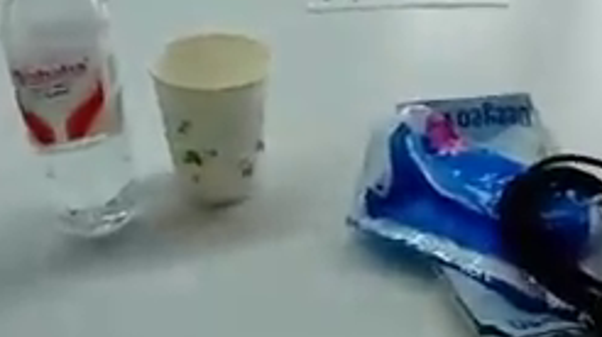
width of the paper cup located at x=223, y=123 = 53 mm.
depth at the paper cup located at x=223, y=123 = 251 mm.
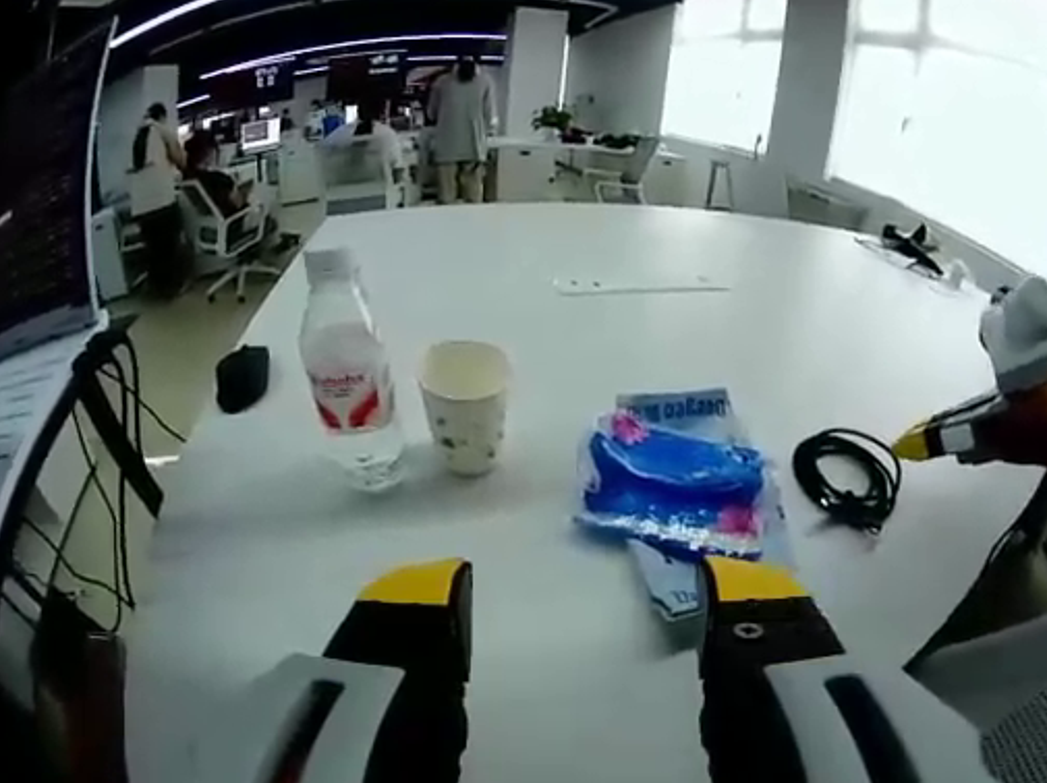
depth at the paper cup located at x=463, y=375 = 309 mm.
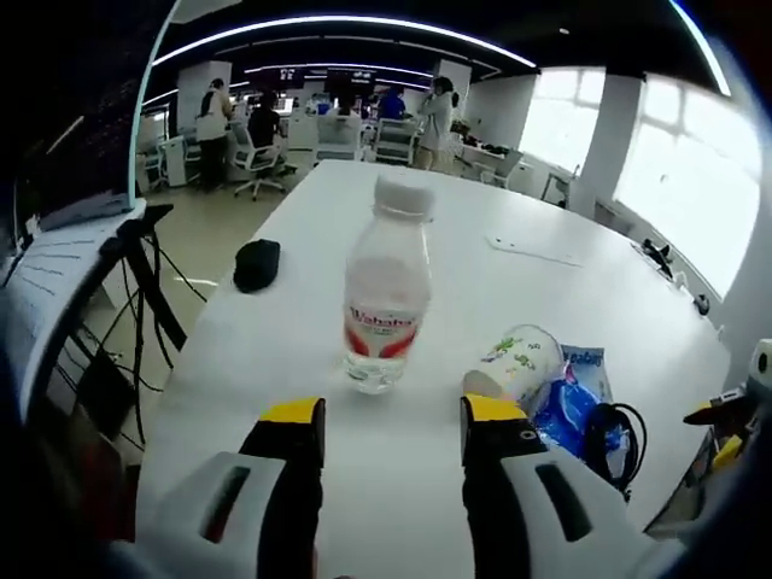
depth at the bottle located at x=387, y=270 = 132 mm.
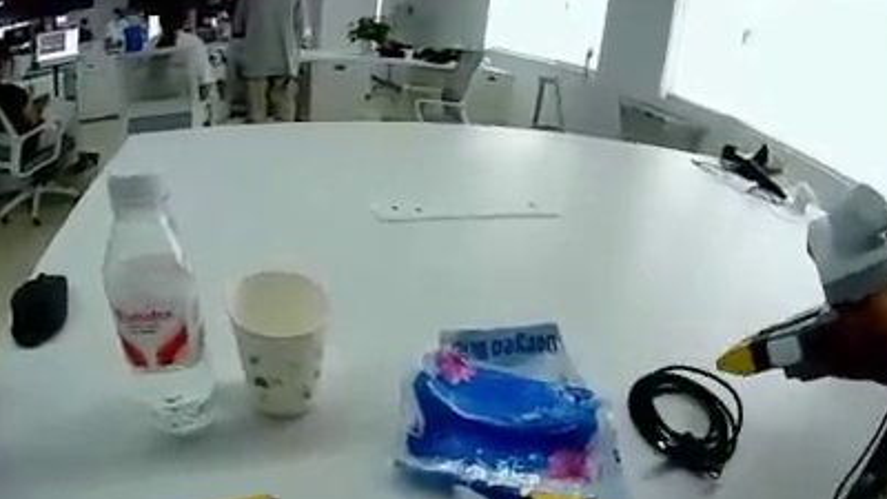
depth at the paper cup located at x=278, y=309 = 311 mm.
